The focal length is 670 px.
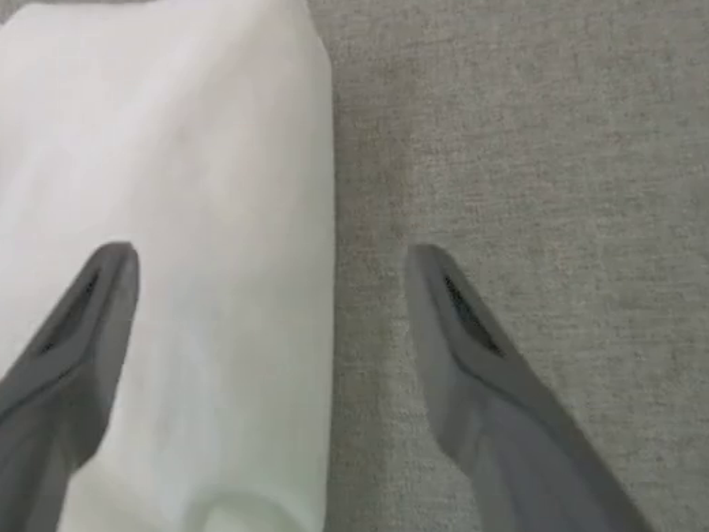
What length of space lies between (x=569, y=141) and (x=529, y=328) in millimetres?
47

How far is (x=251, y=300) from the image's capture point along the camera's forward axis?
0.139 meters

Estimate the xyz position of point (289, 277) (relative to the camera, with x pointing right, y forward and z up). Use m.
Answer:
(-0.014, 0.145, -0.002)

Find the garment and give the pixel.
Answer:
(141, 232)

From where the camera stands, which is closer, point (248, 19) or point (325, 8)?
point (248, 19)

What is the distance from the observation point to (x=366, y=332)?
171mm

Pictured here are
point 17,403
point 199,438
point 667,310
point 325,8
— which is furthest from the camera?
point 325,8

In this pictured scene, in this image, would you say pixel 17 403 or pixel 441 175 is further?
pixel 441 175

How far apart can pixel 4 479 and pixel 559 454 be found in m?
0.057

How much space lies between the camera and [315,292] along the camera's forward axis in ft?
0.498

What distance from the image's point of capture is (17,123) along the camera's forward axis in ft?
0.500

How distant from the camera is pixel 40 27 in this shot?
15.5 centimetres

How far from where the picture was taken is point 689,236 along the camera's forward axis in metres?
0.161

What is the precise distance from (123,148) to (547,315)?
0.102 meters

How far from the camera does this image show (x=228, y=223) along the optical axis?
13.7 cm

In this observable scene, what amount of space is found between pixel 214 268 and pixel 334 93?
77 millimetres

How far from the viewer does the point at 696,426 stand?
0.503 feet

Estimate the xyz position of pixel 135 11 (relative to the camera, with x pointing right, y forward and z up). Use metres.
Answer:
(-0.052, 0.150, 0.061)
